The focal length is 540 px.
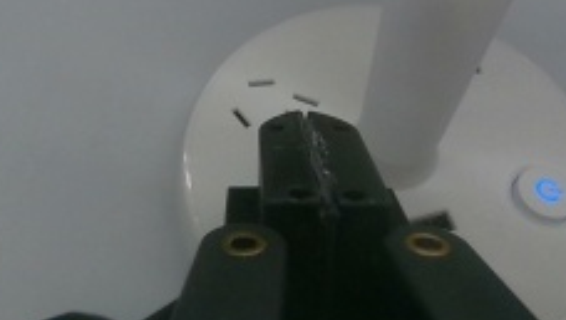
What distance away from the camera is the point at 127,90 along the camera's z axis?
19.3cm

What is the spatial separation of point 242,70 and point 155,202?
0.166 ft

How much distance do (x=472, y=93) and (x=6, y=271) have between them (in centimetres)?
14.8

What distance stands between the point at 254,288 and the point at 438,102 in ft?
0.225

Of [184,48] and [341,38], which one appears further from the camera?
[184,48]

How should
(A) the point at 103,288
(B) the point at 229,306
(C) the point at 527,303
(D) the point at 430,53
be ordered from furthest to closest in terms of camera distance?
1. (A) the point at 103,288
2. (C) the point at 527,303
3. (D) the point at 430,53
4. (B) the point at 229,306

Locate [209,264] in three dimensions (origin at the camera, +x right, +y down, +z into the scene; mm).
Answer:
(-10, 13, 70)

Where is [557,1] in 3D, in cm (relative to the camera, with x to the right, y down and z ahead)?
(11.2, -6.5, 22.4)

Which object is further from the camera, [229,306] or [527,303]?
[527,303]

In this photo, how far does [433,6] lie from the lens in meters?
0.093

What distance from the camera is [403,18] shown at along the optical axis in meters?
0.100

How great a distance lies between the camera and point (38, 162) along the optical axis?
17.7cm

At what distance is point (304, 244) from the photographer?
0.261 feet

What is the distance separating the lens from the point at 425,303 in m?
0.065

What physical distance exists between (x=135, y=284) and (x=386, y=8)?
106mm

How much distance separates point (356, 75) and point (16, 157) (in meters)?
0.116

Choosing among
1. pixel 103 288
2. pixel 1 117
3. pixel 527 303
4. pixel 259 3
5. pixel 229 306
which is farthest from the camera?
pixel 259 3

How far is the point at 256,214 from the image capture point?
0.292 ft

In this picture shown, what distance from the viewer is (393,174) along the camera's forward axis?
141 mm

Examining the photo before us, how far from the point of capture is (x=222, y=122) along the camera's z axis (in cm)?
15.3

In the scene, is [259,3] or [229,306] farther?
[259,3]

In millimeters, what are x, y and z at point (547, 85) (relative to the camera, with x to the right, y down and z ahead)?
(78, -22, 163)
